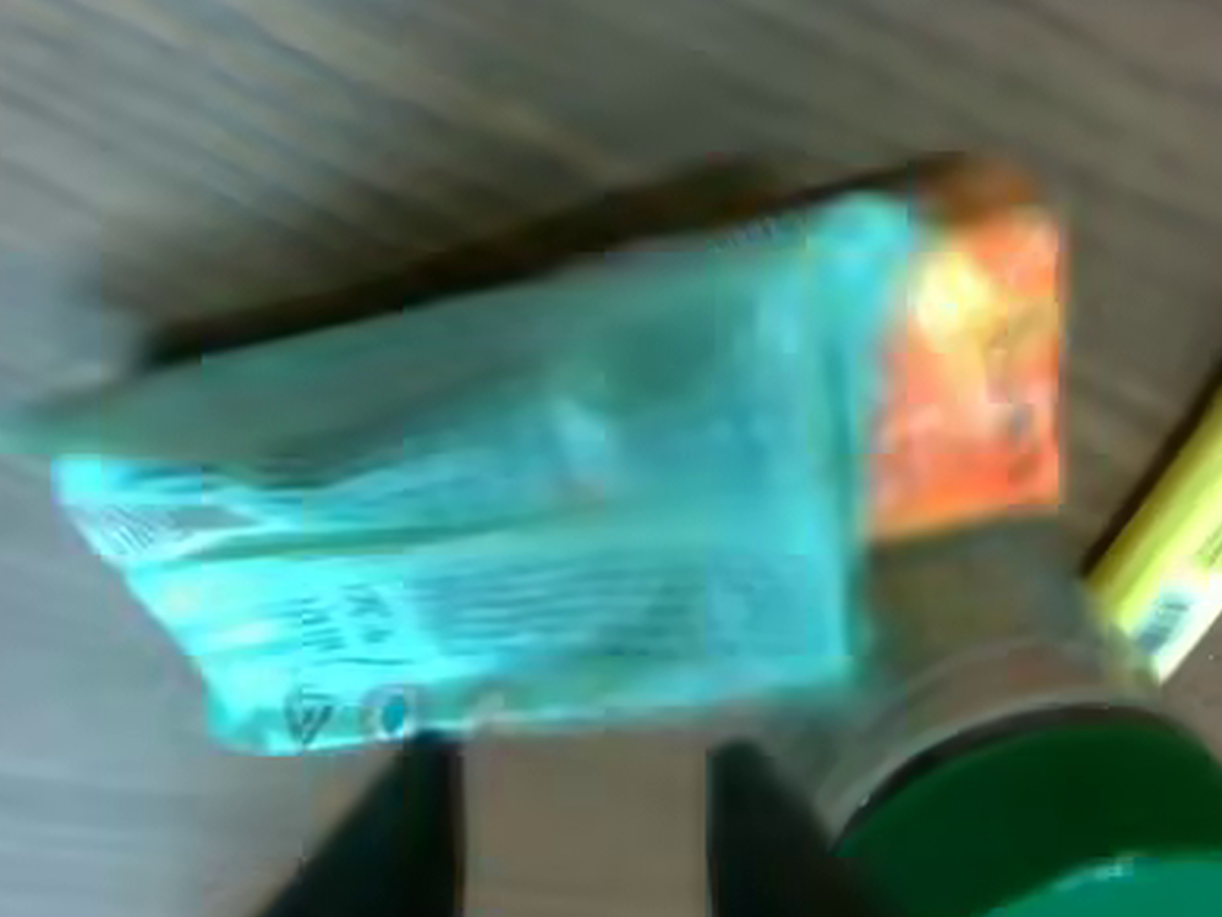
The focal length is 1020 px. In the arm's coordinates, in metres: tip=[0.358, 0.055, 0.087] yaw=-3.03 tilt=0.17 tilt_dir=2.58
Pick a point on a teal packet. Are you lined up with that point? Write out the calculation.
Teal packet: at (473, 512)
Going straight down, the gripper lands at: (542, 456)
Offset right in the image ≈ -0.010 m
Offset up in the image ≈ -0.010 m
Image right, in the arm's axes = (cos(yaw), sin(yaw)) = (cos(-3.03), sin(-3.03)) = (-0.994, -0.111)
Image up, in the arm's axes = (-sin(yaw), cos(yaw)) = (0.111, -0.994)
Move = offset right × image right + offset up × image up = -0.010 × (-0.994, -0.111) + (-0.010) × (0.111, -0.994) = (0.009, 0.011) m
Target = tip + move = (0.358, 0.055) + (0.009, 0.011) = (0.367, 0.066) m
Length of the move = √(0.009² + 0.011²) = 0.014 m
Lined up (within 0.02 m)? 0.014 < 0.02, so yes
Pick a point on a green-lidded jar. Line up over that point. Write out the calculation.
Green-lidded jar: at (1056, 836)
Going straight down, the gripper lands at: (542, 456)
Offset right in the image ≈ 0.067 m
Offset up in the image ≈ -0.042 m
Image right, in the arm's axes = (cos(yaw), sin(yaw)) = (cos(-3.03), sin(-3.03)) = (-0.994, -0.111)
Image up, in the arm's axes = (-sin(yaw), cos(yaw)) = (0.111, -0.994)
Move = offset right × image right + offset up × image up = 0.067 × (-0.994, -0.111) + (-0.042) × (0.111, -0.994) = (-0.071, 0.034) m
Target = tip + move = (0.358, 0.055) + (-0.071, 0.034) = (0.287, 0.089) m
Length of the move = √((-0.071)² + 0.034²) = 0.079 m
Lined up before moving (within 0.02 m)? 0.079 ≥ 0.02, so no
